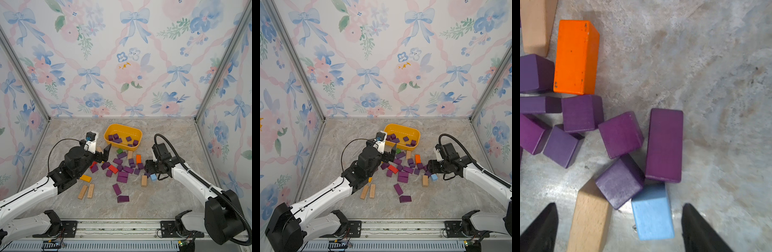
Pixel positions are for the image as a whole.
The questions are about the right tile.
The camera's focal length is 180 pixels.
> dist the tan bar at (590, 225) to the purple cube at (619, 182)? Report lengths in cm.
~4.8 cm
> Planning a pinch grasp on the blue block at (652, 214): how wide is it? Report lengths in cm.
~3.3 cm
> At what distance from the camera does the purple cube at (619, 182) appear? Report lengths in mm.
~160 mm
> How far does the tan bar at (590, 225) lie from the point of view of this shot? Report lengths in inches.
~6.5 in
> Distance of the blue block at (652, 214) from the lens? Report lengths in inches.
~6.1 in
